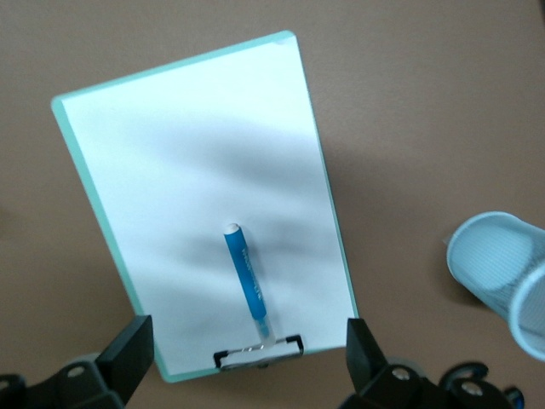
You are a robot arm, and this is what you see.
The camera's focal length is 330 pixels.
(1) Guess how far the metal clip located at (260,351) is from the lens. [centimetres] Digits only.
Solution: 35
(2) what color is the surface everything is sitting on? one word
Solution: brown
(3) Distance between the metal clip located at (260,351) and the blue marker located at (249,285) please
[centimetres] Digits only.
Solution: 8
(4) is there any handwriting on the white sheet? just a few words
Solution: no, it's blank
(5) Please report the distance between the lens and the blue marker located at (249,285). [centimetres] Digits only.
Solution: 31
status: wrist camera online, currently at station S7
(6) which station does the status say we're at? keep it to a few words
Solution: station S7
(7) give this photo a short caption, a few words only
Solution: blue marker resting on a clipboard
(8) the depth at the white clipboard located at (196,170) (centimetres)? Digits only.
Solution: 30
